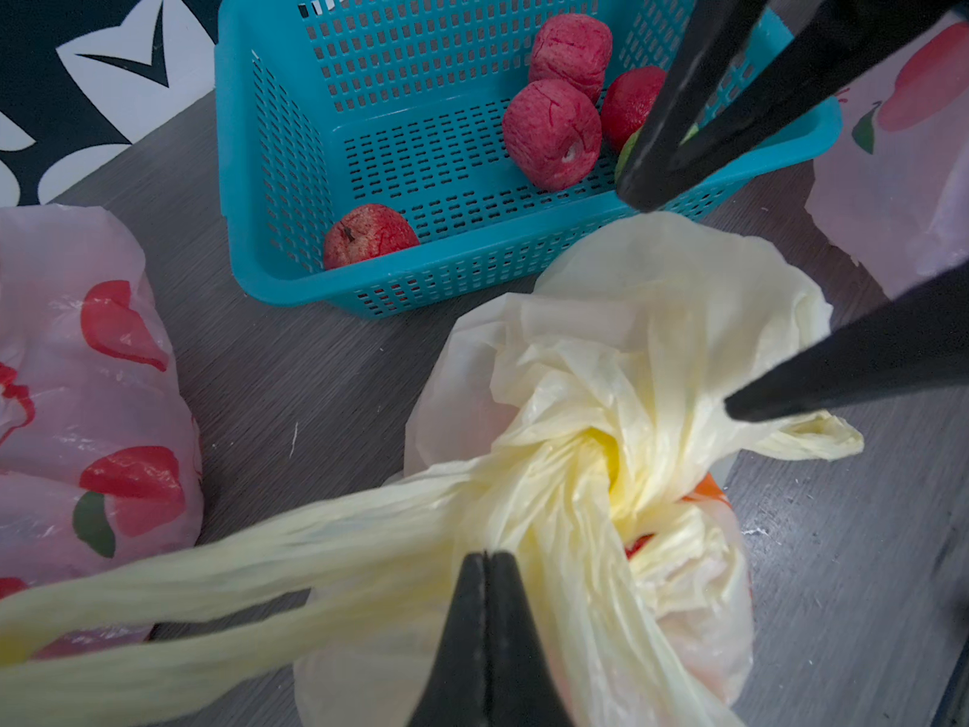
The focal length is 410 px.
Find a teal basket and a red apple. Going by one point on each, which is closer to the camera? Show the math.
Teal basket: pixel (364, 94), depth ≈ 36.8 cm
Red apple: pixel (372, 233), depth ≈ 26.1 cm
Comparison: 26.1 < 36.8
Answer: red apple
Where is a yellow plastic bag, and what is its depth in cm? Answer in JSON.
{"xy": [610, 452], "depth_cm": 10.8}
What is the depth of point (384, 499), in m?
0.10
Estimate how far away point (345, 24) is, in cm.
32.7
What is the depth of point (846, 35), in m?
0.10
